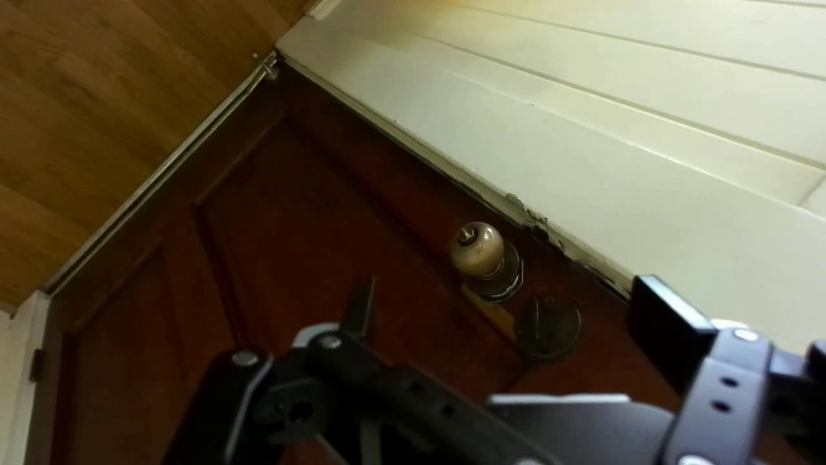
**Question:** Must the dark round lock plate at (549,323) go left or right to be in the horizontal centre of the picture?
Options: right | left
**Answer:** left

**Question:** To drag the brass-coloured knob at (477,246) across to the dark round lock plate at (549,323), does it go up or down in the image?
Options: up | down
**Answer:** down

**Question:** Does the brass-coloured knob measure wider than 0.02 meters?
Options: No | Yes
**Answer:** Yes

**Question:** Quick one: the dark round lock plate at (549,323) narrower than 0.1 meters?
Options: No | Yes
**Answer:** Yes

